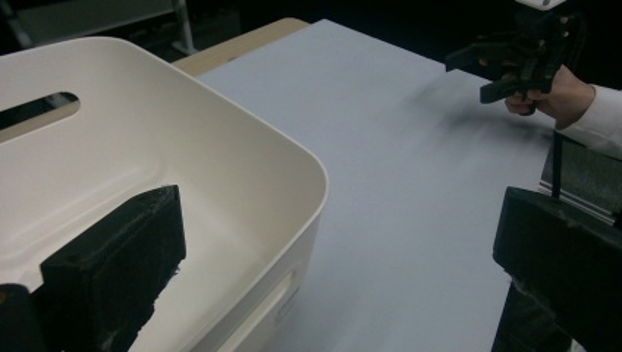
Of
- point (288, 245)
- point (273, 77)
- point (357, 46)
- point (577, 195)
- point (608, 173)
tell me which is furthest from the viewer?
point (608, 173)

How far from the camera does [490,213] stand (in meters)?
0.368

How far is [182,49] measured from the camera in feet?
6.642

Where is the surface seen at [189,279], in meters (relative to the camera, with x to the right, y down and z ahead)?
(-0.106, 0.090, 0.277)

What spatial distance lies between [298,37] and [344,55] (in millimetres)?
107

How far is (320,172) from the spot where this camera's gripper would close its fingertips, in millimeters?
71

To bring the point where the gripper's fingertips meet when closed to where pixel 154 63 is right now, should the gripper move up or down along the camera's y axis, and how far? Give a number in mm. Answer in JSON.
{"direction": "up", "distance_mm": 97}

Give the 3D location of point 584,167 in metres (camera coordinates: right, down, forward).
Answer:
(1.120, -0.034, 1.294)

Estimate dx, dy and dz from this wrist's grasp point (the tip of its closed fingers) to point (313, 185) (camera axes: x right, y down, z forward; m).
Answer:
(-0.008, -0.002, 0.084)

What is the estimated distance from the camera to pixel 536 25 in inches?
14.62

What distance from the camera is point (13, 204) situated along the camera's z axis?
0.275 metres

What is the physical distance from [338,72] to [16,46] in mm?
1382

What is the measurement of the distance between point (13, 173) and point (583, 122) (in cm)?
62.5

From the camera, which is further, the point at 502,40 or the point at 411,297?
the point at 502,40

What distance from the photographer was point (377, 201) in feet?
1.211

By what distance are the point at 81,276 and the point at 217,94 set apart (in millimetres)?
187

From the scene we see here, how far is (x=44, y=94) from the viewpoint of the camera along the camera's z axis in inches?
10.22

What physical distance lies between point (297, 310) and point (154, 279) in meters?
0.224

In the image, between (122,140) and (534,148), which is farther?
(534,148)

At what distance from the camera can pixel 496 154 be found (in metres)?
0.443

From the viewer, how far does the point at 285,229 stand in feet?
0.846

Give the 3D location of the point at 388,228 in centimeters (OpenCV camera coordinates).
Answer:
(8.3, 5.6, 34.4)

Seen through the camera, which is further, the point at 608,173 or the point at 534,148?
the point at 608,173

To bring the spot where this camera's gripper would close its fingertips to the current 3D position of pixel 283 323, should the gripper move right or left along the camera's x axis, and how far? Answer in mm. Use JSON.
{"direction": "left", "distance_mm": 33}

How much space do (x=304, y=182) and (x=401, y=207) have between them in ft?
0.639

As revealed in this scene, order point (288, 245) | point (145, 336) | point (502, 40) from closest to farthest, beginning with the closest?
point (288, 245)
point (145, 336)
point (502, 40)

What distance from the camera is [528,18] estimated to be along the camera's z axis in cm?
38.2
